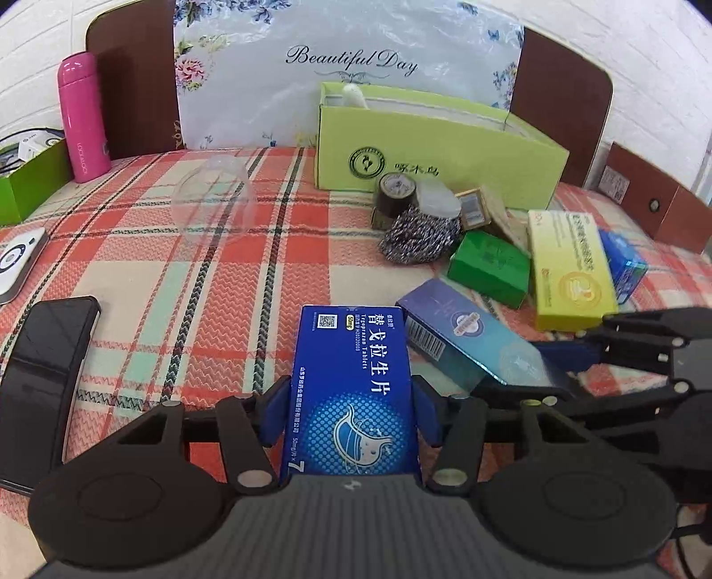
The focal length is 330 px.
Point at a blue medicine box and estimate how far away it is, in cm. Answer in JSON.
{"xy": [349, 421], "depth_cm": 12.5}
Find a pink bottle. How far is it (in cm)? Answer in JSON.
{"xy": [95, 159], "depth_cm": 33.2}
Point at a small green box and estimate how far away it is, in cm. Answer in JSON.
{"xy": [485, 264], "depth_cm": 22.7}
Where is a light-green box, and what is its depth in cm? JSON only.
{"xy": [461, 141], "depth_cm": 28.3}
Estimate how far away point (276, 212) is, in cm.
28.2
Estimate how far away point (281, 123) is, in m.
0.406
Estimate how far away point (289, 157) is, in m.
0.374
